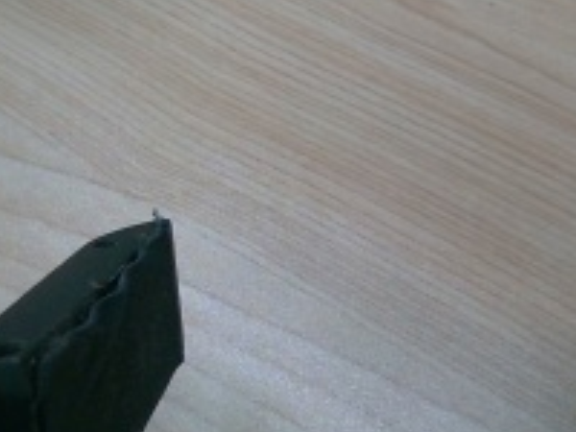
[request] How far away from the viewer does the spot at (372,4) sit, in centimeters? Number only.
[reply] 18.1
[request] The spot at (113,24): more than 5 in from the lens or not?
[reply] yep
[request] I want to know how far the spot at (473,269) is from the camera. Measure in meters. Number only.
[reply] 0.135
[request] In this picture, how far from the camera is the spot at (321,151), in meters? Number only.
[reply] 0.157
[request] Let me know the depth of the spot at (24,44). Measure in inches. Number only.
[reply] 7.5
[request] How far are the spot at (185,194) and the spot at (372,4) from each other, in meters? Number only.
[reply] 0.079
